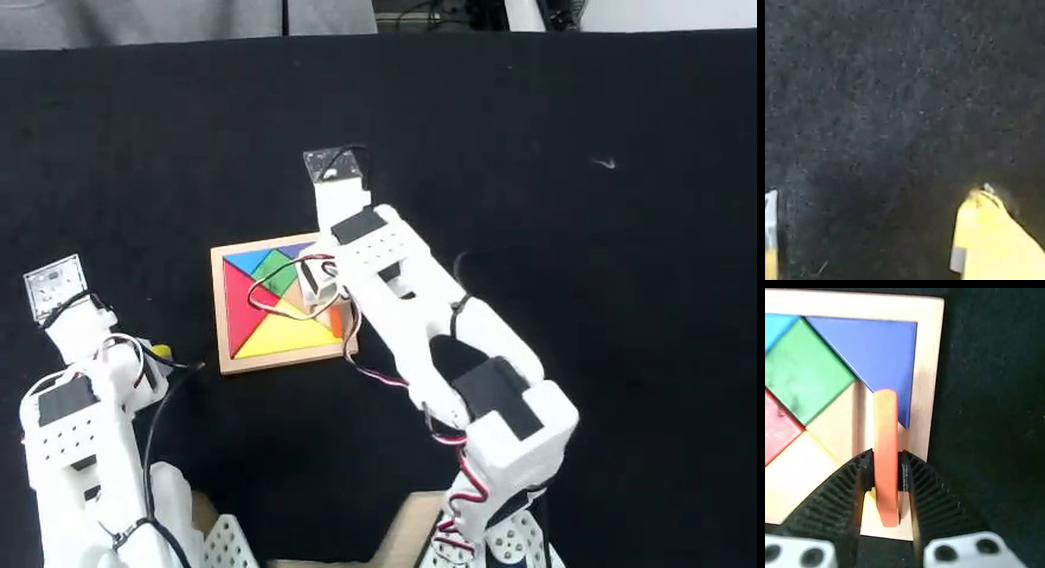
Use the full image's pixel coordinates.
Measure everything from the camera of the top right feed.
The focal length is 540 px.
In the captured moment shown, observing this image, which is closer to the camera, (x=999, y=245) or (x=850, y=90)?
(x=999, y=245)

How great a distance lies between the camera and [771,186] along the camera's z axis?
5.35 inches

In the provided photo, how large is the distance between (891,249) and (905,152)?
0.083ft

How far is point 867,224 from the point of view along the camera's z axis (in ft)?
0.46

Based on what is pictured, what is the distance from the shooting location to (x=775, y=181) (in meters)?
0.14

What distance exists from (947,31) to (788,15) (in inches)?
1.58

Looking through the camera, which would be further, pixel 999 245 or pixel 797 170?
pixel 797 170

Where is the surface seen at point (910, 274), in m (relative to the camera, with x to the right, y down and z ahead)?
(0.001, 0.035, 0.144)

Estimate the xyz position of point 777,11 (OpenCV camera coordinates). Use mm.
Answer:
(-31, -32, 132)

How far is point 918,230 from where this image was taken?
0.14m

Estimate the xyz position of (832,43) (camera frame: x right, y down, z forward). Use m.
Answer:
(-0.018, -0.024, 0.135)

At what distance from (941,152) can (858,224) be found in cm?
2.8

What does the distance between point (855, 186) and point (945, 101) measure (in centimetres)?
3.1

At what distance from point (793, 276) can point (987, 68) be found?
0.239ft

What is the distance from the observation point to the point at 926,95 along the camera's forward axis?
0.463 feet

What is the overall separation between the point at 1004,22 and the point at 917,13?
0.02 m

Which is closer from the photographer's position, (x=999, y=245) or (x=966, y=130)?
(x=999, y=245)

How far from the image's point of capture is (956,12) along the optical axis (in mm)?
140

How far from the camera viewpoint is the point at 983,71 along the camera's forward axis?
14.3 cm

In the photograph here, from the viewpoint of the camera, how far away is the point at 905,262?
0.472 ft

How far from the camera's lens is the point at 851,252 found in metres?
0.14
